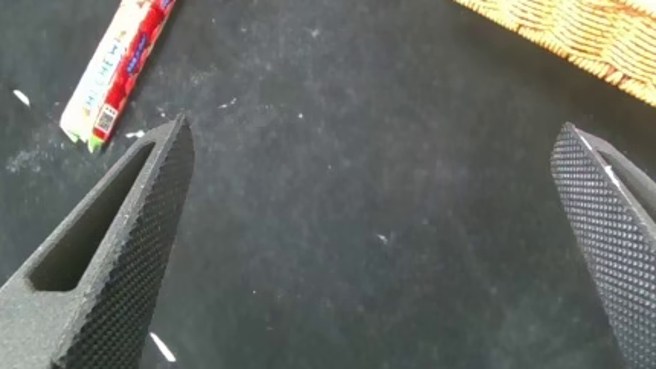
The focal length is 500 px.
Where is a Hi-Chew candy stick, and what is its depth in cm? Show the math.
Position in the image: (96, 104)
Opposite edges: (98, 46), (141, 67)
Apparent span = sqrt((141 - 98)**2 + (67 - 46)**2) = 48 px
True span ~ 3.0 cm
Depth = focal length * true span / apparent span = 500 * 3.0 / 48 = 31.2 cm
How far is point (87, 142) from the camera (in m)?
0.32
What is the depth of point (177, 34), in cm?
34.6
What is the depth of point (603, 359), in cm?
22.4
